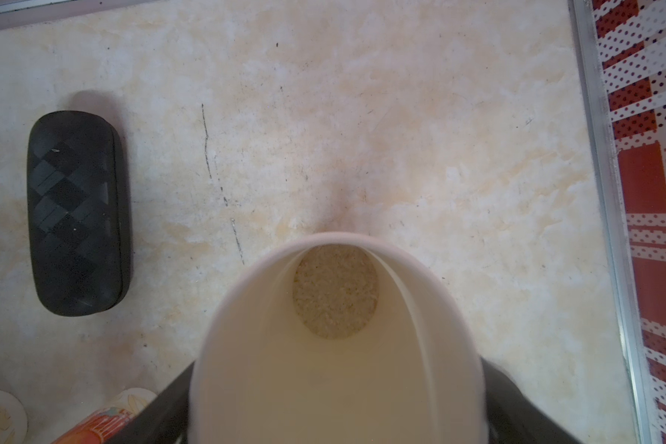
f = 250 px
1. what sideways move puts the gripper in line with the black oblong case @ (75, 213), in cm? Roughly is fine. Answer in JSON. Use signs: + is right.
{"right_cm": -21}
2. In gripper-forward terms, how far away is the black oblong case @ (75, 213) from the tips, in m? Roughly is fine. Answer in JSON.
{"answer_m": 0.12}
